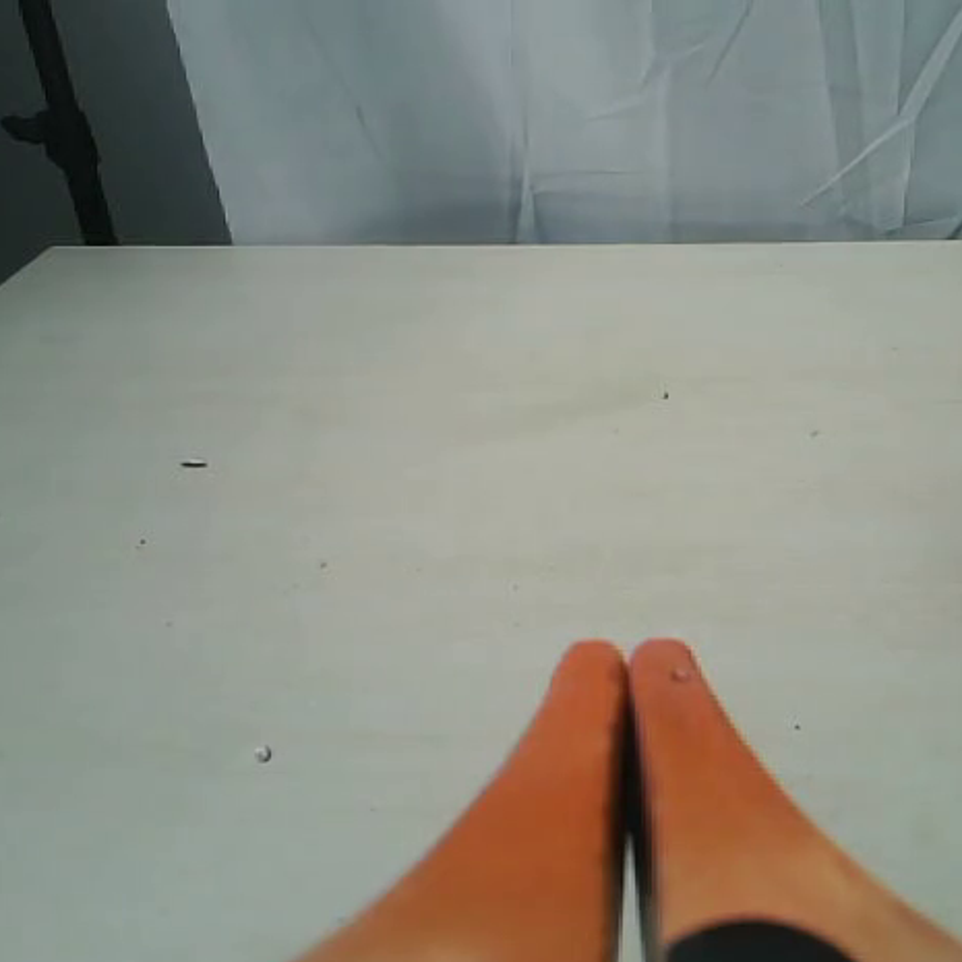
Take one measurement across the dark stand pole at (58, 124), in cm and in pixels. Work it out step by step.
Physical size ≈ 5.1 cm
Edges: (16, 139), (85, 116)
Size in the image = √((85 - 16)² + (139 - 116)²) = 73 px
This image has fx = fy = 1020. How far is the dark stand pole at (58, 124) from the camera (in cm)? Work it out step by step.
Distance = focal length × physical size / size in the image = 1020 × 5.1 / 73 = 71.3 cm
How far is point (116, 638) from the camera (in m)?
0.38
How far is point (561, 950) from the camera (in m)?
0.06
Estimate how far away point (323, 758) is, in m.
0.33
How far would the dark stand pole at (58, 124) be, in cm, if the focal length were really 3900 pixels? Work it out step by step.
Distance = focal length × physical size / size in the image = 3900 × 5.1 / 73 = 272.5 cm
